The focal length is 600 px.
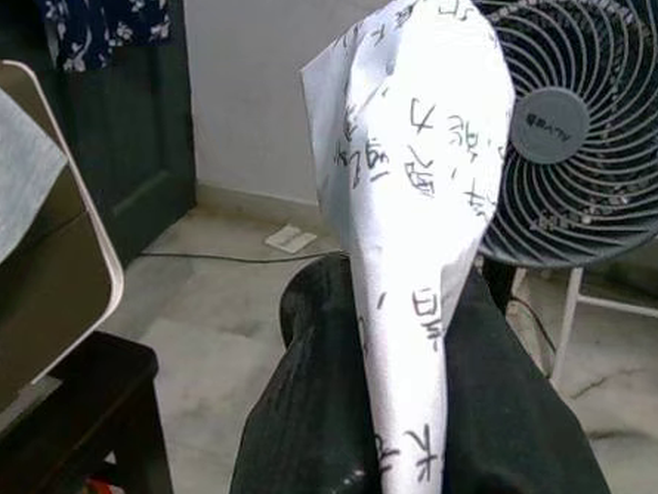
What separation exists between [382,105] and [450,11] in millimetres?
18

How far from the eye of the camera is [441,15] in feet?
0.237

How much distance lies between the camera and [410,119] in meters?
0.066

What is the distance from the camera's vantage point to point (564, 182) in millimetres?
500

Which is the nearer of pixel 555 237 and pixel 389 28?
pixel 389 28

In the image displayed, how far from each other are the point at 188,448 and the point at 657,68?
863 millimetres

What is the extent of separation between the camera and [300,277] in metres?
0.093

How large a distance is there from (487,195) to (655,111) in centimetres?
47.2

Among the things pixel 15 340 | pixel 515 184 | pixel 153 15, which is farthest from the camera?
pixel 153 15

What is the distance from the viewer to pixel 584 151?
0.485m

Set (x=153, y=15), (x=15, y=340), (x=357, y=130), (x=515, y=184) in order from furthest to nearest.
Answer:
(x=153, y=15) > (x=515, y=184) > (x=15, y=340) > (x=357, y=130)

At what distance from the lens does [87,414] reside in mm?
528

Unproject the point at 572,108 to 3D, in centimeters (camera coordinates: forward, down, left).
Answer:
(47.1, -10.9, -19.3)

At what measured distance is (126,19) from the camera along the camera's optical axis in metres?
1.148

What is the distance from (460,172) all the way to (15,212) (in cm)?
35.7

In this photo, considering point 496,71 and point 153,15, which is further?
point 153,15

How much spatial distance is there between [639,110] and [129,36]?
3.238 ft

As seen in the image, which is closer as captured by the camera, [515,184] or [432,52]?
[432,52]

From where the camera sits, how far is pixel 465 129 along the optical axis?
6.9 centimetres

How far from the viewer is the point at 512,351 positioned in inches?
2.74

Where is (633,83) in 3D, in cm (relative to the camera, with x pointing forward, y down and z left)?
(46.2, -12.7, -23.7)

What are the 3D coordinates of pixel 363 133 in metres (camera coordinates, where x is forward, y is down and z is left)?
(0.066, -0.012, -0.004)
